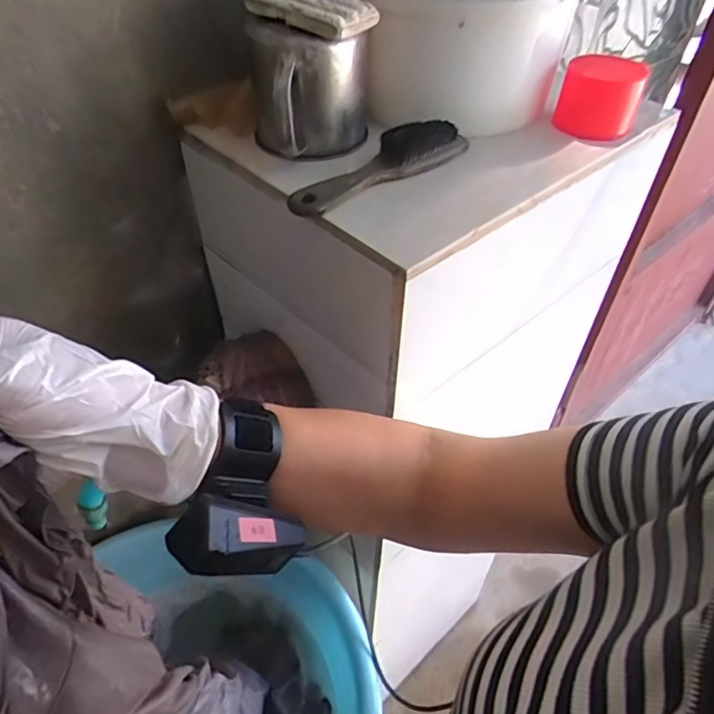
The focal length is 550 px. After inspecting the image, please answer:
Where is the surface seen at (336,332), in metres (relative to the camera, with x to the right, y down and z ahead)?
(-0.017, -0.019, 0.448)

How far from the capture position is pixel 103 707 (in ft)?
1.09

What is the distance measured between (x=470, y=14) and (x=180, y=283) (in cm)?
35.9

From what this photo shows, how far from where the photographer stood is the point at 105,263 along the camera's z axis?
1.639 ft

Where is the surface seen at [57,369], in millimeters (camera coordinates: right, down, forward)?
(-127, 5, 235)

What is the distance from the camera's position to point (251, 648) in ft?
2.34

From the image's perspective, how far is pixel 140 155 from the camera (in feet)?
1.54

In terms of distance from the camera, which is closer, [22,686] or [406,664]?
[22,686]

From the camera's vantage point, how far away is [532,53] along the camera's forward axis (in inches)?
18.54

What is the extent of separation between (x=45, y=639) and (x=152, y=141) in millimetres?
378

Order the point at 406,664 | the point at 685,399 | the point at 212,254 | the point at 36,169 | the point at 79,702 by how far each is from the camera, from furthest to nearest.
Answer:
the point at 685,399 > the point at 406,664 > the point at 212,254 > the point at 36,169 > the point at 79,702

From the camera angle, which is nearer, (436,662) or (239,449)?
(239,449)

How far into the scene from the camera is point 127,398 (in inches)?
10.07

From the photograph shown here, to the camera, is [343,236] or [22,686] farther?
[343,236]

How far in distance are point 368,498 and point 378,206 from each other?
0.20 metres

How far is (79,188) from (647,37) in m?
0.69

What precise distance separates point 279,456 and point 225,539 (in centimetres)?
5.8

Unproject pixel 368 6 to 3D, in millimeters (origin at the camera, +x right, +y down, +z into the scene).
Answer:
(8, -247, 390)

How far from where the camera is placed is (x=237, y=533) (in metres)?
0.27

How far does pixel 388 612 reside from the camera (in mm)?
1222

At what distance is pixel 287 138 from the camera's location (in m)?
0.40

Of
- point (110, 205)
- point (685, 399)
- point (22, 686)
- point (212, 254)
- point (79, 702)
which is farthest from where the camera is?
point (685, 399)

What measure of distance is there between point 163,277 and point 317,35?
278 mm
